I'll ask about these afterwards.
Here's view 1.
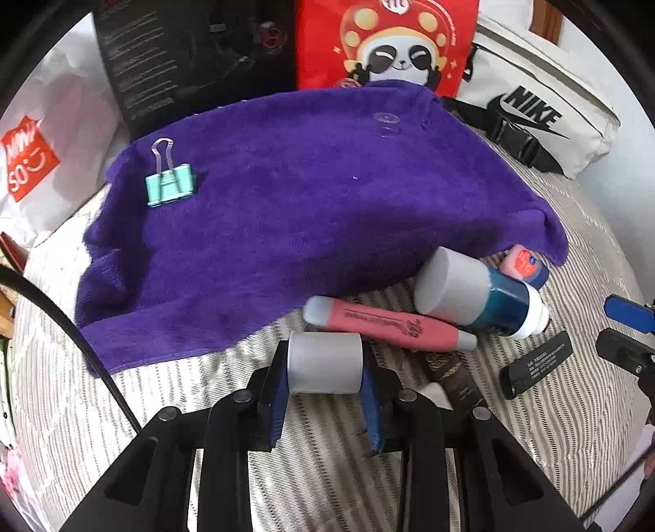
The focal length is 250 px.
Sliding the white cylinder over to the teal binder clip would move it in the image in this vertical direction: up.
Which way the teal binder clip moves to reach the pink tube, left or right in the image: right.
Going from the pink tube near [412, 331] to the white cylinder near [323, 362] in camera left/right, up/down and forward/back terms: 42 mm left, 9 mm down and 13 mm back.
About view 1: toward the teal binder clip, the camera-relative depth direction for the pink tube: farther
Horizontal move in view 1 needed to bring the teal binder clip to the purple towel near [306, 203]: right.
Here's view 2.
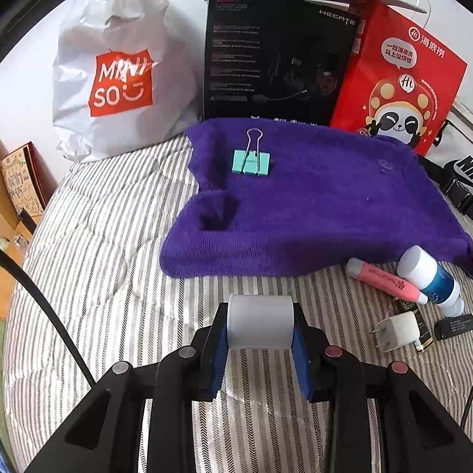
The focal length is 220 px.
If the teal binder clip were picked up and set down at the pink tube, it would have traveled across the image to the right.
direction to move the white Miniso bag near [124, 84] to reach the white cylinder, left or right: right
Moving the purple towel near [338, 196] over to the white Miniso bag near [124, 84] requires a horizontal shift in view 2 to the left.
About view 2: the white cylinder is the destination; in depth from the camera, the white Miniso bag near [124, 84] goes closer
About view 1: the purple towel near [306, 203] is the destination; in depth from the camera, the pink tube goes farther
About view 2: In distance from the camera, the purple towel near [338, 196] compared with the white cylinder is farther.
